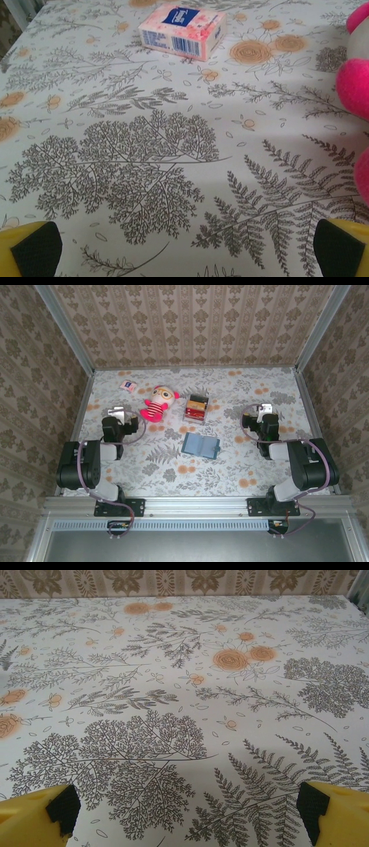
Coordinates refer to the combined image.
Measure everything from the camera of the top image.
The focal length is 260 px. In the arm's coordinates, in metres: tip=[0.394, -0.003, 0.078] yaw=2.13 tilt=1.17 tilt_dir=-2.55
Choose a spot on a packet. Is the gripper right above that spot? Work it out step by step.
Packet: at (182, 31)
Going straight down, the gripper lands at: (196, 275)
Error right in the picture ≈ -0.003 m
Error up in the picture ≈ 0.199 m
Picture right, in the arm's axes = (cos(yaw), sin(yaw)) = (cos(2.13), sin(2.13)) = (-0.531, 0.848)
Picture up, in the arm's axes = (-sin(yaw), cos(yaw)) = (-0.848, -0.531)
Move = error right × picture right + error up × picture up = -0.003 × (-0.531, 0.848) + 0.199 × (-0.848, -0.531) = (-0.167, -0.108) m
Target = tip + move = (0.394, -0.003) + (-0.167, -0.108) = (0.227, -0.111) m
Length of the move = √((-0.167)² + (-0.108)²) = 0.199 m
Lined up (within 0.02 m)? 0.199 ≥ 0.02, so no
